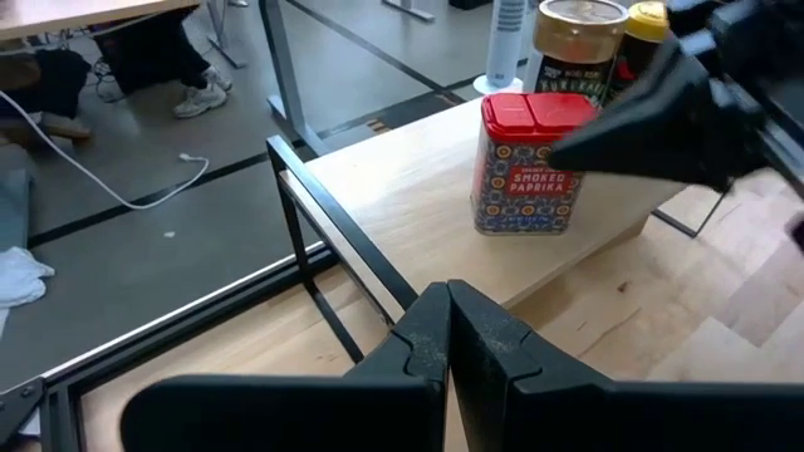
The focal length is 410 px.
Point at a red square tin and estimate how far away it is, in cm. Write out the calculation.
Location: (530, 162)
Endpoints: (525, 234), (540, 93)
Size in pixels = √((540 - 525)² + (234 - 93)²) = 142 px
Actual size ≈ 8.9 cm
Depth = focal length · actual size / size in pixels = 410 · 8.9 / 142 = 25.7 cm
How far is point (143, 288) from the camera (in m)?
1.397
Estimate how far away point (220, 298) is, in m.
0.397
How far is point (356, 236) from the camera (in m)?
0.231
